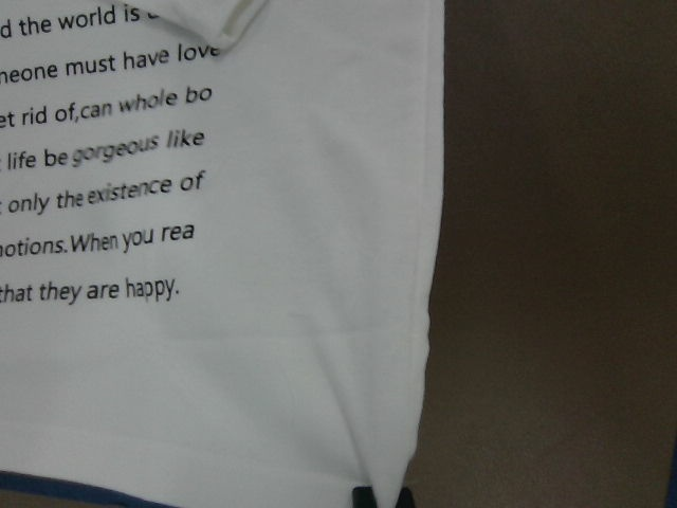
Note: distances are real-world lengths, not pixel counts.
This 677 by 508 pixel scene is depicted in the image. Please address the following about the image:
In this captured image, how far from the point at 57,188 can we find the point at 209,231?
0.256 ft

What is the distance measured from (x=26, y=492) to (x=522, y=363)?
245 millimetres

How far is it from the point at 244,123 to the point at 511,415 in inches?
7.26

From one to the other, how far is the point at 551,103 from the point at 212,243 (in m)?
0.163

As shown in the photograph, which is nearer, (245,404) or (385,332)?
(385,332)

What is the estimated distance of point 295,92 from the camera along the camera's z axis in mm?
206

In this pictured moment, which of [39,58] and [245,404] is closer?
[245,404]

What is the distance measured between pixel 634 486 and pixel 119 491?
0.238m

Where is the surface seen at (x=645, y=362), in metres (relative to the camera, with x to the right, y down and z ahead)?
(0.141, 0.051, 0.225)

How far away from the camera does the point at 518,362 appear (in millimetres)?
233

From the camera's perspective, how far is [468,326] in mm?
234

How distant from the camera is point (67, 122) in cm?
22.6

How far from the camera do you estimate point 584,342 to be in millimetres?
227

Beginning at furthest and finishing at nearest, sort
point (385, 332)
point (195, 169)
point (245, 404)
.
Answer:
point (195, 169)
point (245, 404)
point (385, 332)

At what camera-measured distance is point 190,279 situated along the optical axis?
21.3cm

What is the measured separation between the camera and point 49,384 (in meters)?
0.222

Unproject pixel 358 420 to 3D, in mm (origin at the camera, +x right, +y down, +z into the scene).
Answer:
(6, 59, 173)

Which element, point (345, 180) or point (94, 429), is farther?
point (94, 429)

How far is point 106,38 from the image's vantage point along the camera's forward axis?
22.3cm

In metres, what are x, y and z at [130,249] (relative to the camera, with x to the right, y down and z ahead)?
(-0.094, -0.001, 0.219)

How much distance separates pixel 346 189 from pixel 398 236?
0.028m

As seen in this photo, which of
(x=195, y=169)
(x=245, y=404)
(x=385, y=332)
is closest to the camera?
(x=385, y=332)

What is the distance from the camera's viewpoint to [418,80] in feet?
0.646
